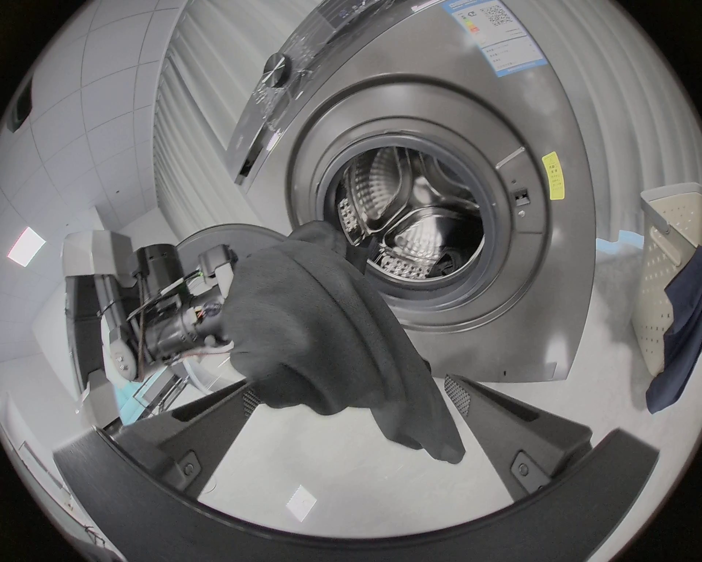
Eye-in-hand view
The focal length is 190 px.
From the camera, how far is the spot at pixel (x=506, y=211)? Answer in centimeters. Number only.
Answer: 19.0
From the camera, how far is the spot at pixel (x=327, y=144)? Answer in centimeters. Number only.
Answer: 25.8
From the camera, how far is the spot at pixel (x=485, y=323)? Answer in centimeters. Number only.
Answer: 30.2
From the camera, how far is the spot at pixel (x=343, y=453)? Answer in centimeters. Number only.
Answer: 45.0
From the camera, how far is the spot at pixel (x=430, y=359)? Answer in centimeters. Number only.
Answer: 46.1
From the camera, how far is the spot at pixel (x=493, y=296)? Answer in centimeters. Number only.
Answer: 26.9
